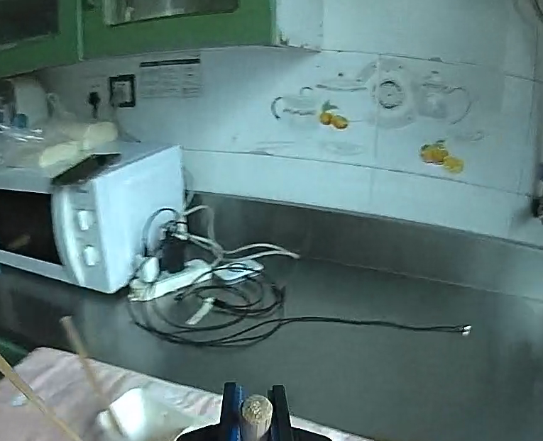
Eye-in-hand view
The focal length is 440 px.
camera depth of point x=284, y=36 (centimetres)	64.0
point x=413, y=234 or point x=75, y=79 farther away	point x=75, y=79
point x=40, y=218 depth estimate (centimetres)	82.7
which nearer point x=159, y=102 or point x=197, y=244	point x=197, y=244
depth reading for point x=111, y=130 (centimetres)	104.2
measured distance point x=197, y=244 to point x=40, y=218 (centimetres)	34.2
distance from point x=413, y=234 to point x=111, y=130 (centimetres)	76.7
